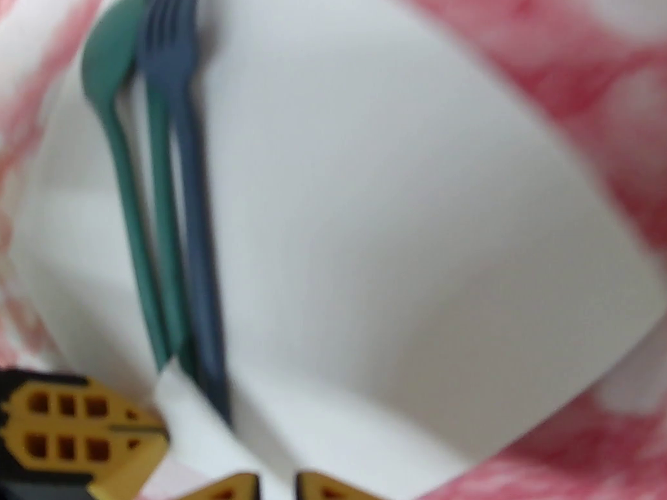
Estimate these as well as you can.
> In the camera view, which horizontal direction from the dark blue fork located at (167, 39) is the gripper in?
right
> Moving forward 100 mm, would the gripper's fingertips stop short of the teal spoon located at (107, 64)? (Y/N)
N.
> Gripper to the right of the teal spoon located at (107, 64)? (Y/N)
Y.
